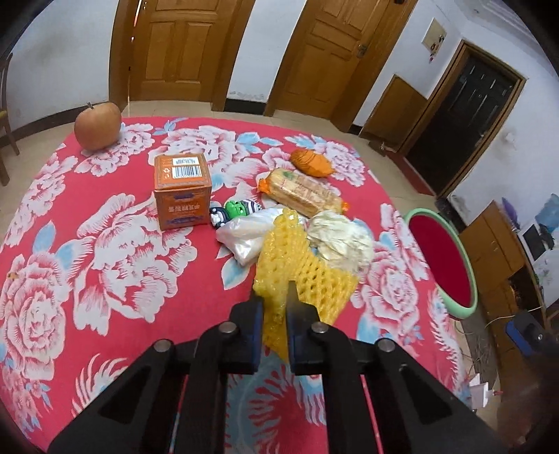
What's the depth of the spot at 410,185 in this frame? In centimetres, please. No need to be exact. Return JSON.

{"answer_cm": 187}

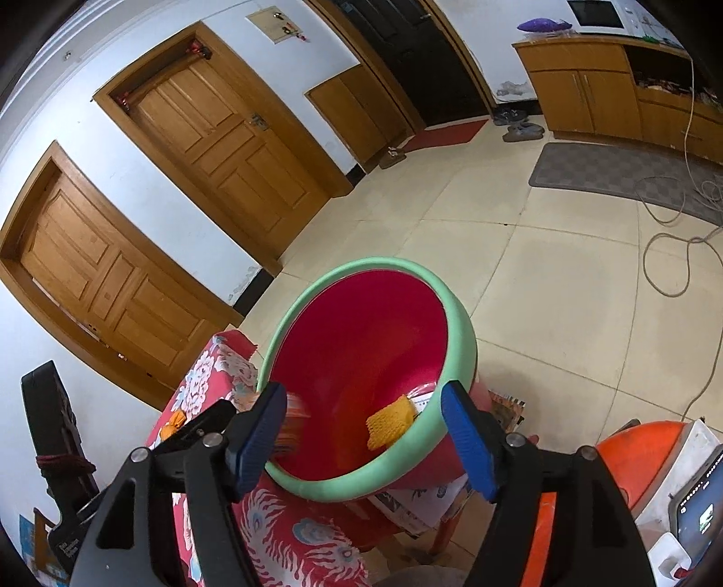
What's the depth of the spot at 389,515 in this frame? In centimetres, please. No need to be exact. Return JSON.

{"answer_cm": 35}

